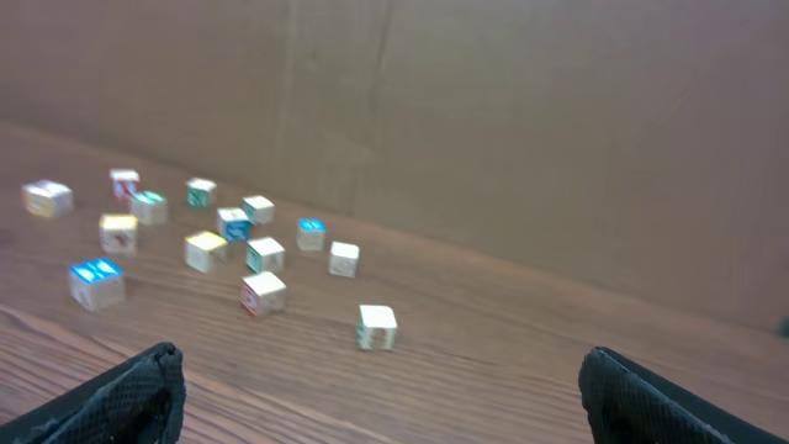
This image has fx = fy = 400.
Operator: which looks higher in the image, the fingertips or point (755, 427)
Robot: the fingertips
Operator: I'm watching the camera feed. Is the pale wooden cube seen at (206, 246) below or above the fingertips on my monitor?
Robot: above
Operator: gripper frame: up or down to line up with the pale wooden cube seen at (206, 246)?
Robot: down
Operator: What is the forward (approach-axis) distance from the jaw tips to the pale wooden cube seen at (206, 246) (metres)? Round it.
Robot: 0.31
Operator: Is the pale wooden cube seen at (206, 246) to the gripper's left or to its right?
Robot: left
